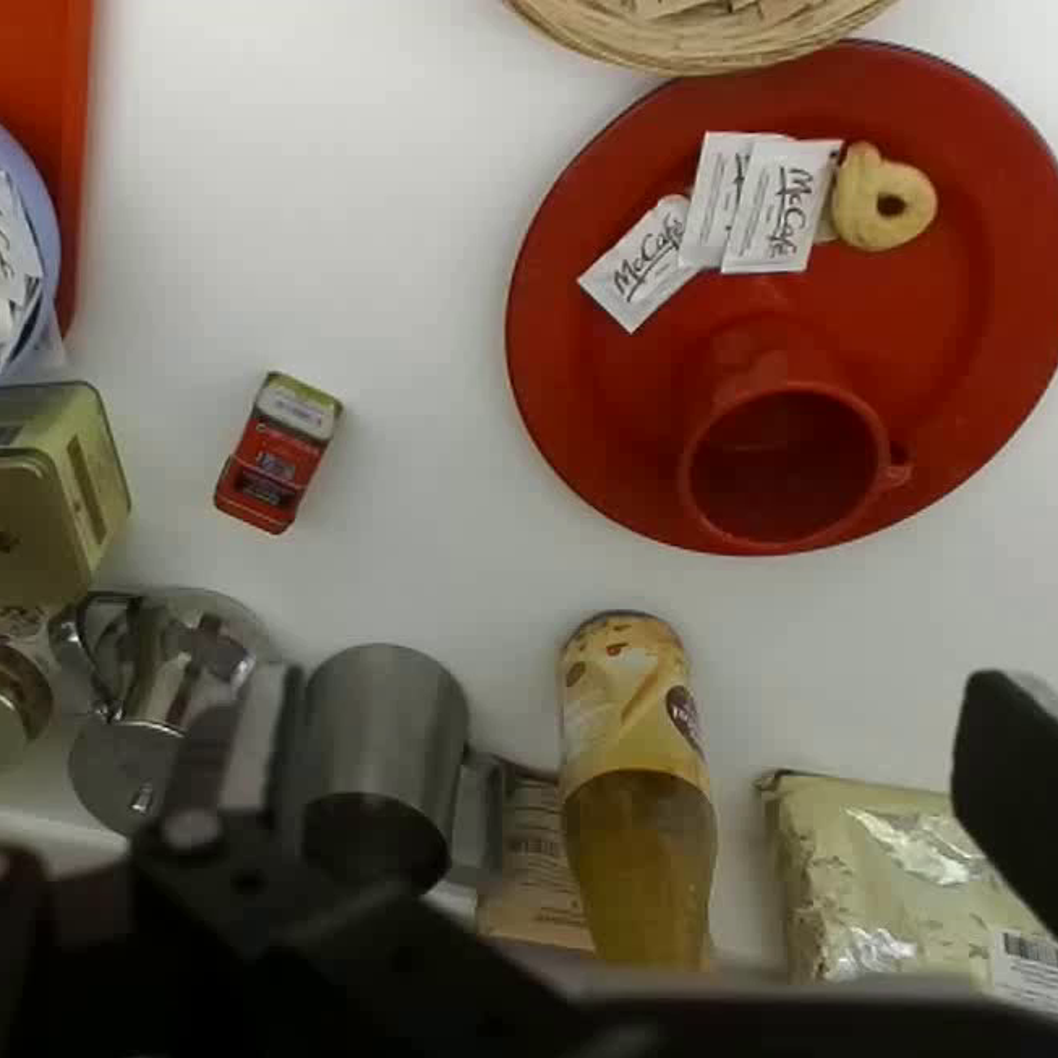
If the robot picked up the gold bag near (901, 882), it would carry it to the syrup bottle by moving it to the left in the frame.
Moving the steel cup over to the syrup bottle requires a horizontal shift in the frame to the right.
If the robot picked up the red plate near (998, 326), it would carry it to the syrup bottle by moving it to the left in the frame.
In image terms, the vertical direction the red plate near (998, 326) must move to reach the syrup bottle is down.
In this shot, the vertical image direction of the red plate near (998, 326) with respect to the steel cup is up.
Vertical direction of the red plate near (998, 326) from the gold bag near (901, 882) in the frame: up
